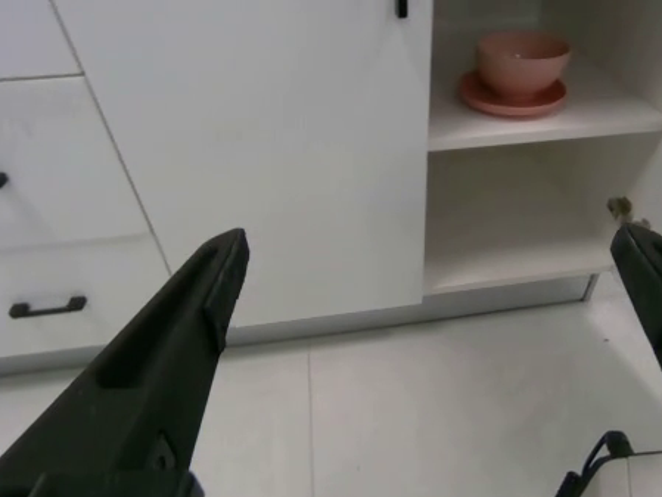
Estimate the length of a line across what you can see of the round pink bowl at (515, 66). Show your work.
Physical size ≈ 12.9 cm
Edge pixels: (478, 66), (565, 66)
Apparent size = 565 − 478 = 87 px
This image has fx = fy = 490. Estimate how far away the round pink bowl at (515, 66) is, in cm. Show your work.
Distance = focal length × physical size / apparent size = 490 × 12.9 / 87 = 72.7 cm
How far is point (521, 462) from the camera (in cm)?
75.4
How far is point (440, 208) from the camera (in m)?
1.01
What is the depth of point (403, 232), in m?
0.75
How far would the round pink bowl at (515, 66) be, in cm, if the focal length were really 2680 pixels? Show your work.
Distance = focal length × physical size / apparent size = 2680 × 12.9 / 87 = 397.4 cm
